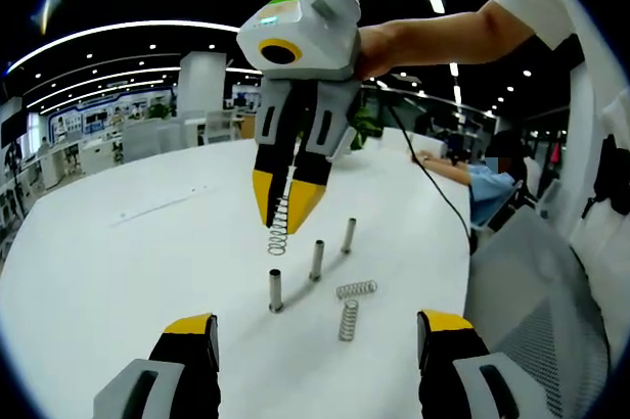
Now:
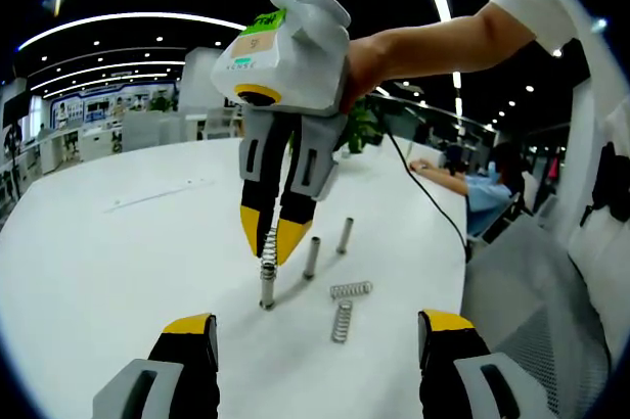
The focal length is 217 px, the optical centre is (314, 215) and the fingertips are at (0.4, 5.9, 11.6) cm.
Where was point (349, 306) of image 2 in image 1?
[355, 305]
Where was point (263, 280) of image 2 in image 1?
[271, 283]
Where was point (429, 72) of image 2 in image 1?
[433, 61]
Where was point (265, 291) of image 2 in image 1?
[274, 294]
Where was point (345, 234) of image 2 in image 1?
[348, 234]
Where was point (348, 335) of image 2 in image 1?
[354, 334]
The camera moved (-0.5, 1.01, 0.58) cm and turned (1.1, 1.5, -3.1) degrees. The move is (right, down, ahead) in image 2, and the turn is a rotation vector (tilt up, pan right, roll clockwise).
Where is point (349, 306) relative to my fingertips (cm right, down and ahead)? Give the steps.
In image 1: (355, 305)
Lens distortion: small
With the camera's turn undone = (355, 305) rotated by (-1.1, -1.5, 3.1) degrees = (344, 311)
Shift in x = 344 - 349 = -5 px, too small to triangulate
Depth by eye ≈ 23.4 cm
Right of the camera ≈ 4.1 cm
Down from the camera ≈ 10.6 cm
Offset = (right, down, depth) - fingertips = (4.1, 10.6, 23.4) - (0.4, 5.9, 11.6) = (3.7, 4.7, 11.8) cm
Would closing now pinch that exact spot? no
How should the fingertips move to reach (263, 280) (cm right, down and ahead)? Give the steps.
In image 1: (271, 283)
Lens distortion: small
With the camera's turn undone = (271, 283) rotated by (-1.1, -1.5, 3.1) degrees = (261, 285)
Shift in y = 285 - 280 = 5 px, too small to triangulate
Depth by eye ≈ 19.9 cm
Right of the camera ≈ -4.9 cm
Down from the camera ≈ 6.3 cm
Offset = (right, down, depth) - fingertips = (-4.9, 6.3, 19.9) - (0.4, 5.9, 11.6) = (-5.3, 0.4, 8.3) cm
Would closing now pinch that exact spot? no
